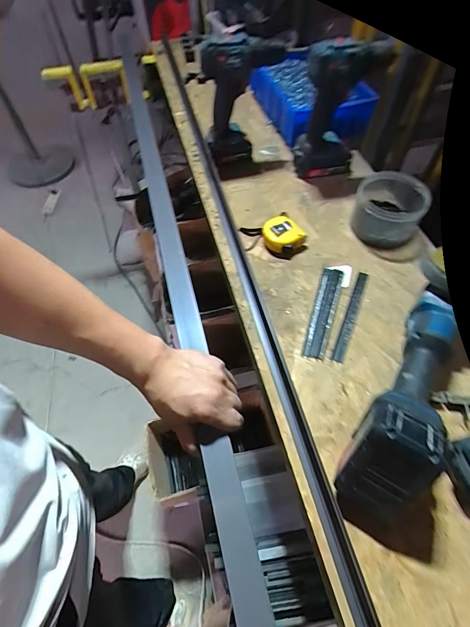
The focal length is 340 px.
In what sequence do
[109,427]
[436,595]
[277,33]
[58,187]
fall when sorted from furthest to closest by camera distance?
[58,187] > [109,427] > [277,33] > [436,595]

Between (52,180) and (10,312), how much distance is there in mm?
2206

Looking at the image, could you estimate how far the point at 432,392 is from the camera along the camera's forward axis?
1.495ft

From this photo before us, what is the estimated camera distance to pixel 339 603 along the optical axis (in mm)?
359

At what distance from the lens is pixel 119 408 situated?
1.393 m

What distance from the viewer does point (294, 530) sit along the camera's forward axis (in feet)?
2.374

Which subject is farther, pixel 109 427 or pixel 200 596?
pixel 109 427

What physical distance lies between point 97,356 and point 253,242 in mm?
350

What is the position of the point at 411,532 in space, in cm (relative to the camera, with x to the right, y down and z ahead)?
(19.9, 24.6, 38.7)

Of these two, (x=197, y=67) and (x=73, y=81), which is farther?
(x=73, y=81)

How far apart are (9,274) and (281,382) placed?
35.5cm

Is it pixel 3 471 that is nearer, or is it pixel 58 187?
pixel 3 471

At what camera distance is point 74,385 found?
1.483 metres

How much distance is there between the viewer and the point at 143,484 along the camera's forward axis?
1215mm

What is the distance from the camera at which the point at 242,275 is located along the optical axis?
1.923ft

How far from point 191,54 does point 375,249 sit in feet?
2.696

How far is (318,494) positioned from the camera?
414 mm

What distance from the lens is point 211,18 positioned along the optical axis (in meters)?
1.047

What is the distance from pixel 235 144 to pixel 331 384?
53.6 cm

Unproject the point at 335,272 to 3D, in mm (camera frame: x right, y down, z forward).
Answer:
(171, -70, 583)

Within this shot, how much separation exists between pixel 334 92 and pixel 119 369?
0.579 metres

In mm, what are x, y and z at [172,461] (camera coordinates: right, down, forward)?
(-193, 453, 1051)

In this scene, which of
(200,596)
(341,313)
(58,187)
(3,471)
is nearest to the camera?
(3,471)
